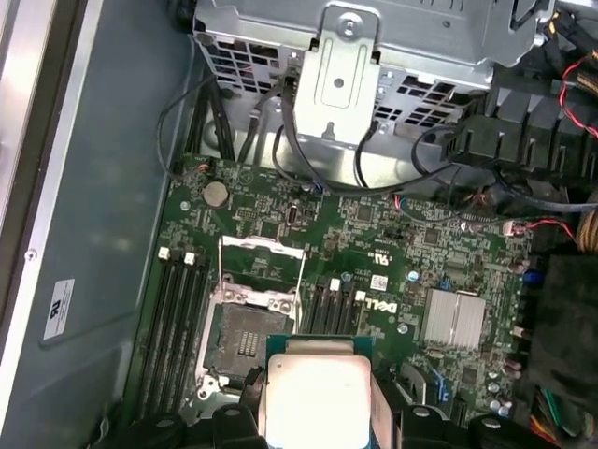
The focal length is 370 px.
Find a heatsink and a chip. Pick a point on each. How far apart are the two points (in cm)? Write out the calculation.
Heatsink: pixel (453, 318), depth ≈ 29.4 cm
Chip: pixel (433, 234), depth ≈ 30.7 cm
Gap across the image ≈ 6.8 cm
Depth gap = 30.7 - 29.4 = 1.3 cm
Straight-line distance = √(gap across the image² + depth gap²) = √(6.8² + 1.3²) = 6.9 cm
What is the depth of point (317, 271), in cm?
30.5
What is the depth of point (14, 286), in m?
0.152
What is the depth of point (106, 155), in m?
0.199
